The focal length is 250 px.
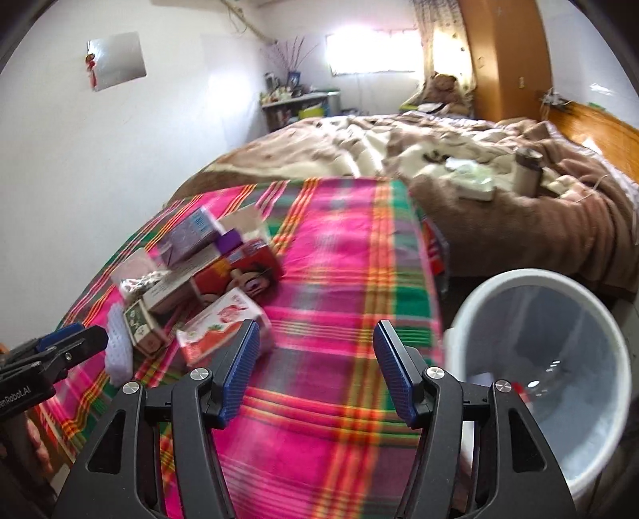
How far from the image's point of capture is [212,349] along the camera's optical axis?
0.16m

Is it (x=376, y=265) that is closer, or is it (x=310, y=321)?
(x=310, y=321)

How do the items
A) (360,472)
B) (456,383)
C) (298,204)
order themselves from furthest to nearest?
(298,204) > (360,472) > (456,383)

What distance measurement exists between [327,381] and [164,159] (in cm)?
159.0

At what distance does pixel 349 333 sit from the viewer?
0.636ft

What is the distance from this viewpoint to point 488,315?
0.657 feet

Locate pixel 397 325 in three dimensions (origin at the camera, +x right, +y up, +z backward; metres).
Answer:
(0.069, -0.049, -0.190)

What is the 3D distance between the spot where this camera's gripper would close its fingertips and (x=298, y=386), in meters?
0.06

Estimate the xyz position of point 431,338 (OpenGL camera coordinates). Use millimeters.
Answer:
(94, -58, -174)

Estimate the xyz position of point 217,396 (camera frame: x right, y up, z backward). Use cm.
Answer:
(-3.1, -4.2, -6.8)

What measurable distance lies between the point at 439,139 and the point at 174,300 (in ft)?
2.73

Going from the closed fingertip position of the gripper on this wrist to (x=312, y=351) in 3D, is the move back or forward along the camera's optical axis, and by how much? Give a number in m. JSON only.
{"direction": "forward", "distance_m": 0.057}

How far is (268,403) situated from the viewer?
0.16 metres

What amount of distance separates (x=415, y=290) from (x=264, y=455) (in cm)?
18.6

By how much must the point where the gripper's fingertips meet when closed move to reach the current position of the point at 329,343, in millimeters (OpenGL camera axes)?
(12, -26, -60)

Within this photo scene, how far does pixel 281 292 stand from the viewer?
0.24m

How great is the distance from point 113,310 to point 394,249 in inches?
13.45

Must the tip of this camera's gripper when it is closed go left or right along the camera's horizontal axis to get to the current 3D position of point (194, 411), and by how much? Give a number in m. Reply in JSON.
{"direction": "left", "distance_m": 0.036}

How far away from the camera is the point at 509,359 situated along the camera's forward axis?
0.773ft

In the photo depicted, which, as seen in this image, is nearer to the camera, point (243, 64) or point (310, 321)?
point (310, 321)

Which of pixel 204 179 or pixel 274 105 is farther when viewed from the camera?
pixel 274 105

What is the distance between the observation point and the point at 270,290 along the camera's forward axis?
0.814 feet

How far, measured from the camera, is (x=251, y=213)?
1.036 feet

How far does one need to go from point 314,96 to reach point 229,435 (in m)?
2.44

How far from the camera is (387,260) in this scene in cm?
25.1

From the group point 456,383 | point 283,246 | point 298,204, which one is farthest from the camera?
point 298,204

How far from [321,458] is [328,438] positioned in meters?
0.01
